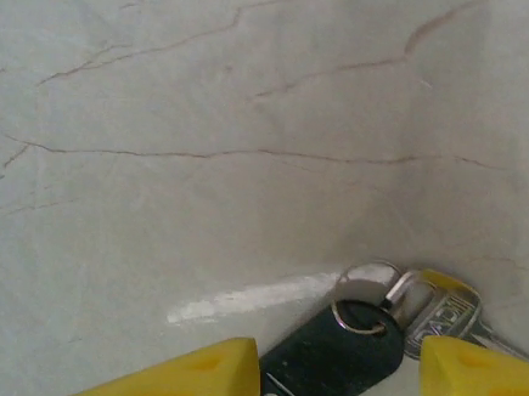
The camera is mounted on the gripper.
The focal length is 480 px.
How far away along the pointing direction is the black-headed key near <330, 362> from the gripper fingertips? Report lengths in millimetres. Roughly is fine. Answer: Around 12 mm
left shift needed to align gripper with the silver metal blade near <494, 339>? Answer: No
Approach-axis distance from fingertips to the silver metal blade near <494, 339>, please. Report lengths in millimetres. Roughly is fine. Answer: Around 14 mm
